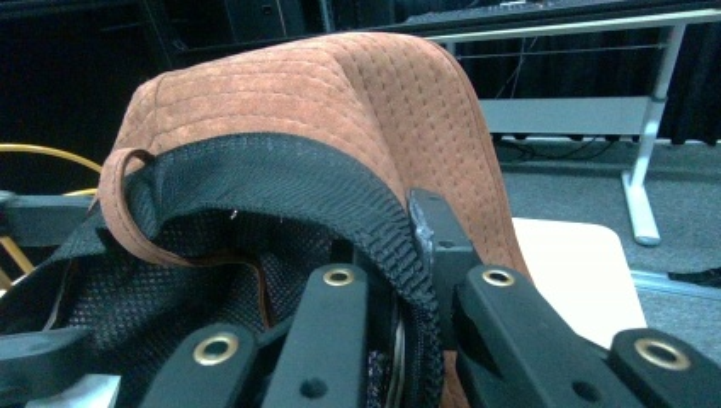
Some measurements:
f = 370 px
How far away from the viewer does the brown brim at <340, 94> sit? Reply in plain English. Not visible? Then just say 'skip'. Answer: Looks like 13.2 centimeters.
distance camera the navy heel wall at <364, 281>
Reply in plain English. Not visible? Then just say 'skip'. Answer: skip
